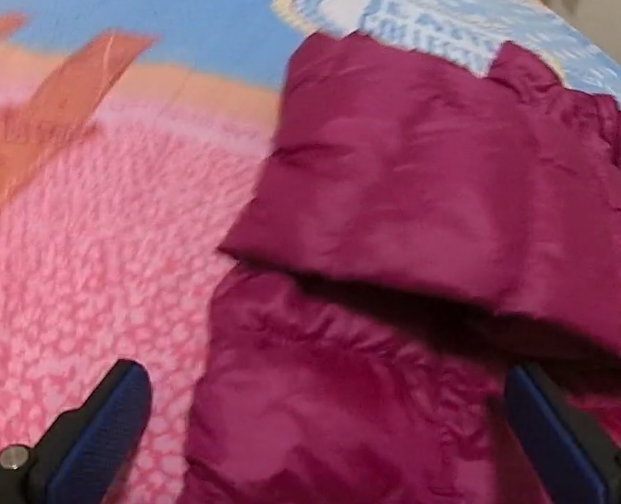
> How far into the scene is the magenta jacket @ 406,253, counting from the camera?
127 mm
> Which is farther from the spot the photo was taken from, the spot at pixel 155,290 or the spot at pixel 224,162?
The spot at pixel 224,162
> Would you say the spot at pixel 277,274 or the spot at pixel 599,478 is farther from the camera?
The spot at pixel 277,274
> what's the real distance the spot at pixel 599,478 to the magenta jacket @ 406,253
82 mm
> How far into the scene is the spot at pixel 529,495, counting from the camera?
107 mm
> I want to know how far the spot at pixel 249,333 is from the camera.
127 mm
